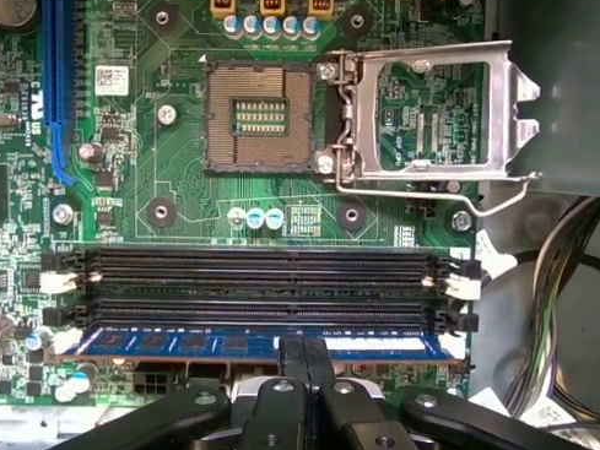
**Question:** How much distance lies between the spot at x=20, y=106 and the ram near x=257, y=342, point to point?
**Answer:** Close to 13.0cm.

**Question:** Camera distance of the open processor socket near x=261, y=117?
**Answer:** The depth is 18.6cm.

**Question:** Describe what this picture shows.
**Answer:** A black gripper reaches toward a blue memory module on a green computer motherboard, with an open processor socket above and bundled cables at the right.

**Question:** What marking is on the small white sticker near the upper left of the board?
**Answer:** a square barcode and printed text

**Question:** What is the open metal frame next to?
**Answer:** the processor socket

